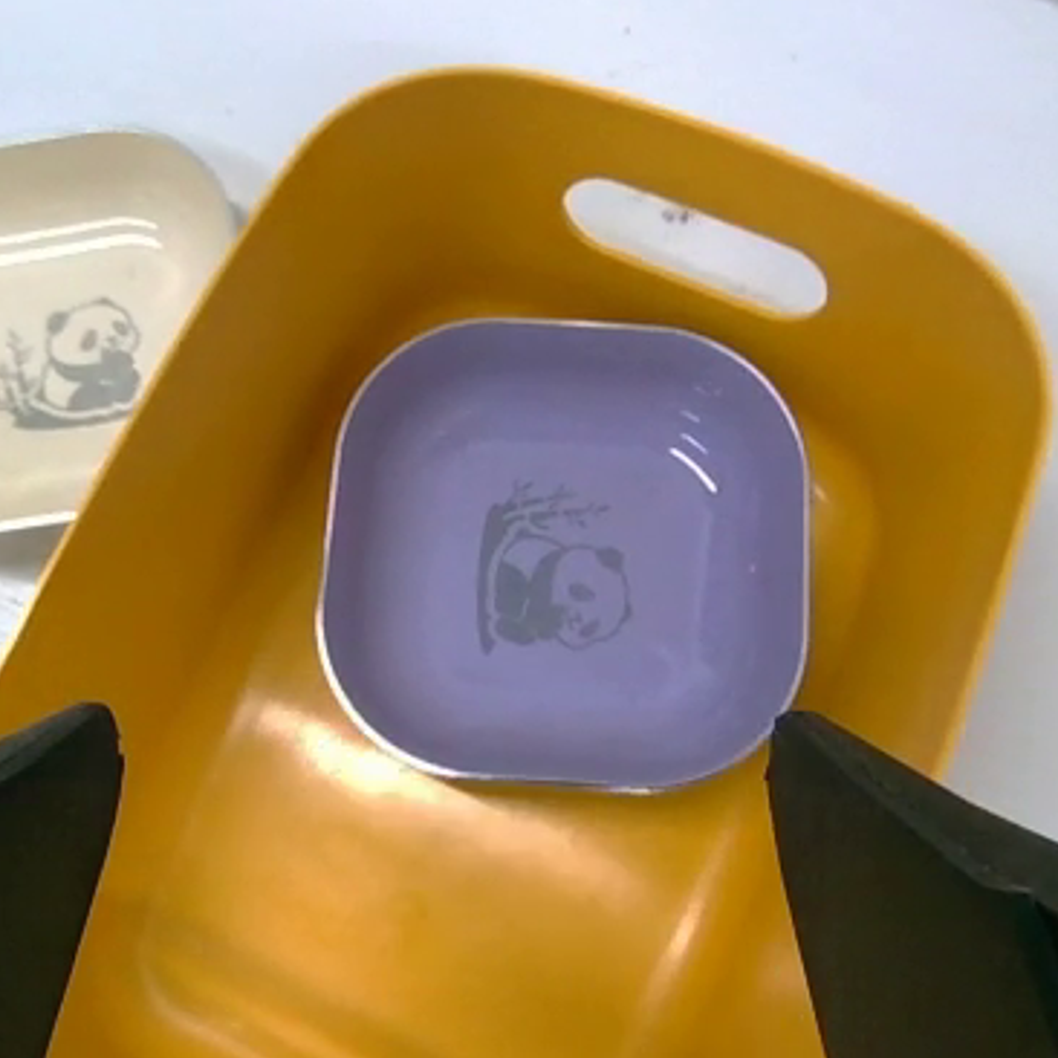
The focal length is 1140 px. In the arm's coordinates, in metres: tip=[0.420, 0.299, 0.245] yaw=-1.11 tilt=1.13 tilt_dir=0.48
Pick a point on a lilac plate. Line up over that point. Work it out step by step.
Lilac plate: pixel (568, 573)
Where the gripper would land: (506, 825)
Offset right in the picture ≈ 0.022 m
Offset up in the picture ≈ 0.080 m
Picture right, in the arm's axes = (cos(yaw), sin(yaw)) = (cos(-1.11), sin(-1.11)) = (0.445, -0.896)
Picture up, in the arm's axes = (-sin(yaw), cos(yaw)) = (0.896, 0.445)
Move = offset right · picture right + offset up · picture up = 0.022 · (0.445, -0.896) + 0.080 · (0.896, 0.445) = (0.081, 0.016) m
Target = tip + move = (0.420, 0.299) + (0.081, 0.016) = (0.501, 0.315) m
Length of the move = √(0.081² + 0.016²) = 0.083 m
Lined up before the move (within 0.02 m)? 0.083 ≥ 0.02, so no
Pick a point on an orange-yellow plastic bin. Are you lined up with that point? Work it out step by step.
Orange-yellow plastic bin: pixel (478, 1036)
Where the gripper would land: (506, 825)
Offset right in the picture ≈ -0.009 m
Offset up in the picture ≈ -0.065 m
Picture right, in the arm's axes = (cos(yaw), sin(yaw)) = (cos(-1.11), sin(-1.11)) = (0.445, -0.896)
Picture up, in the arm's axes = (-sin(yaw), cos(yaw)) = (0.896, 0.445)
Move = offset right · picture right + offset up · picture up = -0.009 · (0.445, -0.896) + (-0.065) · (0.896, 0.445) = (-0.062, -0.021) m
Target = tip + move = (0.420, 0.299) + (-0.062, -0.021) = (0.358, 0.278) m
Length of the move = √((-0.062)² + (-0.021)²) = 0.065 m
Lined up (within 0.02 m)? 0.065 ≥ 0.02, so no
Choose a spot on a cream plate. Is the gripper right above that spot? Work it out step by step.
Cream plate: pixel (15, 284)
Where the gripper would land: (506, 825)
Offset right in the picture ≈ -0.181 m
Offset up in the picture ≈ 0.196 m
Picture right, in the arm's axes = (cos(yaw), sin(yaw)) = (cos(-1.11), sin(-1.11)) = (0.445, -0.896)
Picture up, in the arm's axes = (-sin(yaw), cos(yaw)) = (0.896, 0.445)
Move = offset right · picture right + offset up · picture up = -0.181 · (0.445, -0.896) + 0.196 · (0.896, 0.445) = (0.095, 0.249) m
Target = tip + move = (0.420, 0.299) + (0.095, 0.249) = (0.515, 0.548) m
Length of the move = √(0.095² + 0.249²) = 0.267 m
Lined up (within 0.02 m)? 0.267 ≥ 0.02, so no
